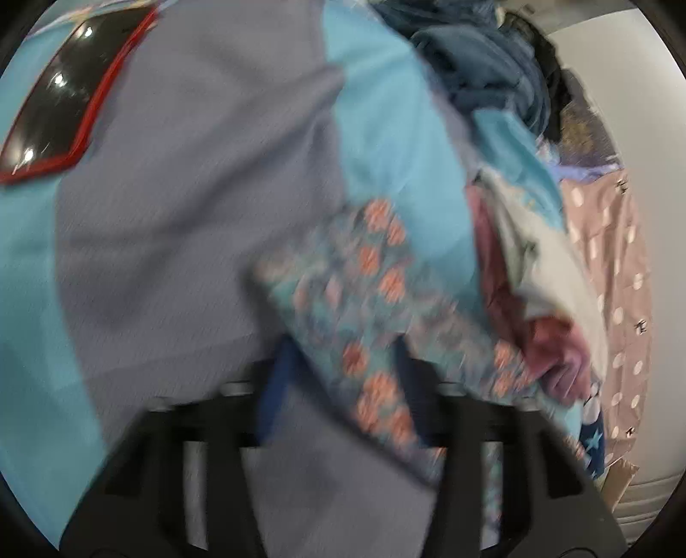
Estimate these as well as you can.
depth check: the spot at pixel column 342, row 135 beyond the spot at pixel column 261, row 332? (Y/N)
Y
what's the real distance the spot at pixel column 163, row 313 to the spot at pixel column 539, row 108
Best guess: 26.6 inches.
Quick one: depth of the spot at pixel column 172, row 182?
The camera is 3.4 inches from the spot at pixel column 172, row 182.
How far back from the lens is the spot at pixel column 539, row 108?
I'd estimate 14.3 inches.
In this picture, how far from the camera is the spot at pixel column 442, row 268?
Close to 7.3 inches.
